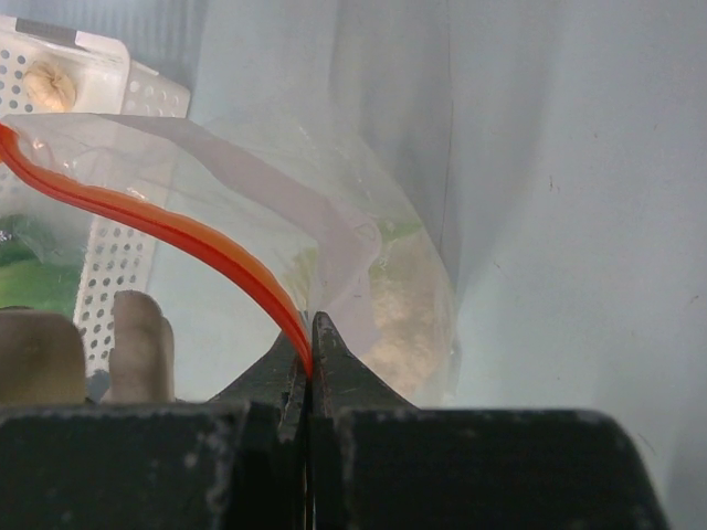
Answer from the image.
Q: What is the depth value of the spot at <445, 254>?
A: 34.5 cm.
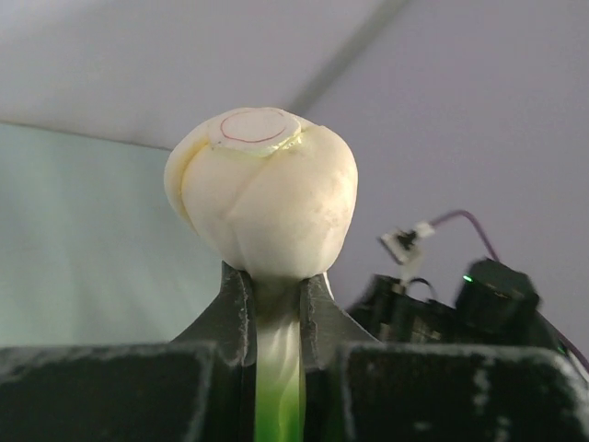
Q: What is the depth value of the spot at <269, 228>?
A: 11.3 cm.
